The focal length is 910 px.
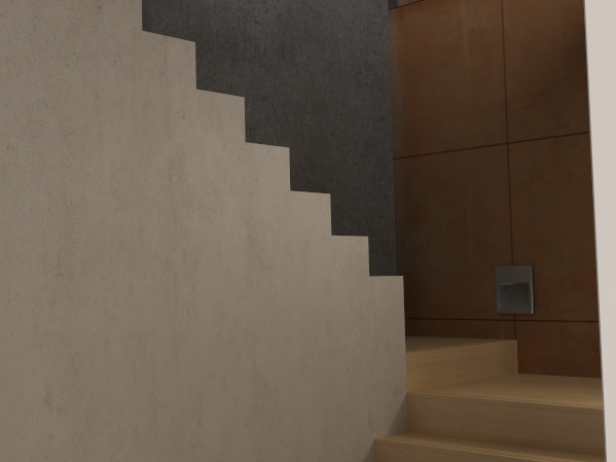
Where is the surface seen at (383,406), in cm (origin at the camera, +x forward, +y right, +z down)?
(414, 34, 79)

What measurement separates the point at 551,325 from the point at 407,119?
59.4 inches

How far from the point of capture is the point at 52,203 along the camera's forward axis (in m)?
2.95

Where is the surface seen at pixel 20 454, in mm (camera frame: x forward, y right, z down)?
(2815, -897, 695)

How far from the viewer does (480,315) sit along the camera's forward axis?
517cm

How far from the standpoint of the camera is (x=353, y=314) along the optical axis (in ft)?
13.2

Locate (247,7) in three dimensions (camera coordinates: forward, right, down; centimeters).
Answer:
(477, -32, -117)

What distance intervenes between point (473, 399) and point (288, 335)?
91cm

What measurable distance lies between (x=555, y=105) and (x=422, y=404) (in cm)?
179

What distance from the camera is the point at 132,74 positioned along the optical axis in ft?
10.5

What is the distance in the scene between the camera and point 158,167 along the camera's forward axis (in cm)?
328

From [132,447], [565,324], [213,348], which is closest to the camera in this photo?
[132,447]

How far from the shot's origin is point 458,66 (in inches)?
209

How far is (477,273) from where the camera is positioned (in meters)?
5.19

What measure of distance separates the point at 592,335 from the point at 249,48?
2304mm

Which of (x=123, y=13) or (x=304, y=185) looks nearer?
(x=123, y=13)

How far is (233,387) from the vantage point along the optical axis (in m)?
3.48

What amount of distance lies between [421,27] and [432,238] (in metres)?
1.27

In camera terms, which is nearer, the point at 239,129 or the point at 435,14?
the point at 239,129

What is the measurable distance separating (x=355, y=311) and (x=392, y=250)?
157cm

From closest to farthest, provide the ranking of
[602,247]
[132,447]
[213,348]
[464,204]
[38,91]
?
[602,247] → [38,91] → [132,447] → [213,348] → [464,204]

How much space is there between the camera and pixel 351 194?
5306 millimetres

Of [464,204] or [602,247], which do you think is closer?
[602,247]
